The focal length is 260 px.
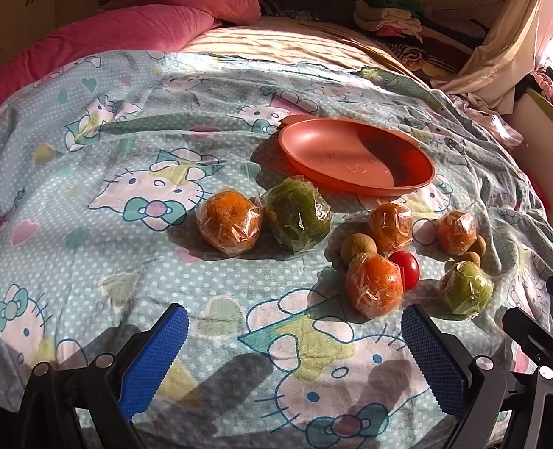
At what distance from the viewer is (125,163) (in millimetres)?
222

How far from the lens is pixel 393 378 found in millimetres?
127

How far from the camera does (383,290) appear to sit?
0.465 feet

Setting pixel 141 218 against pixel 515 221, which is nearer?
pixel 141 218

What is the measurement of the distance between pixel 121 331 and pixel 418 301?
0.203 m

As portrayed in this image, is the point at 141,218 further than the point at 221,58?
No

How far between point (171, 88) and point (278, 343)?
36.8cm

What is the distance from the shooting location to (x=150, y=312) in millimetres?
136

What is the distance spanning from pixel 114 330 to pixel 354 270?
0.513 ft

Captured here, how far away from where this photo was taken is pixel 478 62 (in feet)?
3.185

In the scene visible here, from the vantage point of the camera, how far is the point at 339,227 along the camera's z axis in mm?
200

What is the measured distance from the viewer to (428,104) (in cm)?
42.8

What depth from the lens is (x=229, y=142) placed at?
246 mm

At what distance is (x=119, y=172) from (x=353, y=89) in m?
0.402

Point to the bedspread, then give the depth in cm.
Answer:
(82,241), 15.6 cm

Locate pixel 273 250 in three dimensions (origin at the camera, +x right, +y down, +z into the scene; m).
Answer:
(-0.002, 0.018, 0.179)

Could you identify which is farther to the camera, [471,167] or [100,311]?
[471,167]

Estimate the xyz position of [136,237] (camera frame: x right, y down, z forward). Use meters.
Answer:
(-0.099, 0.008, 0.166)
